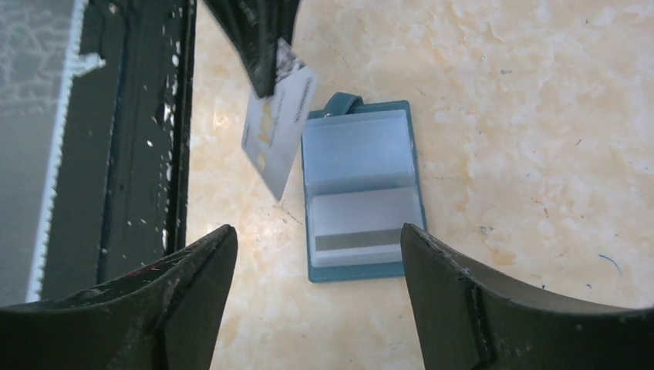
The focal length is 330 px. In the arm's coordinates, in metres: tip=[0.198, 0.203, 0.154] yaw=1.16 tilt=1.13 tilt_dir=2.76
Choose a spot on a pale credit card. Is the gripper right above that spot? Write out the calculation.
Pale credit card: at (278, 112)
Where the gripper would land: (330, 252)
Offset right in the picture: about -0.023 m
Offset up in the picture: about 0.065 m
Picture right, in the arm's axes = (cos(yaw), sin(yaw)) = (cos(1.16), sin(1.16)) = (0.399, 0.917)
Picture up, in the arm's axes = (-sin(yaw), cos(yaw)) = (-0.917, 0.399)
Move = offset right * picture right + offset up * picture up = -0.023 * (0.399, 0.917) + 0.065 * (-0.917, 0.399) = (-0.069, 0.005) m
Target = tip + move = (0.198, 0.203) + (-0.069, 0.005) = (0.129, 0.208) m
Distance to move = sqrt((-0.069)^2 + 0.005^2) = 0.069 m
Lined up (within 0.02 m)? 0.069 >= 0.02, so no
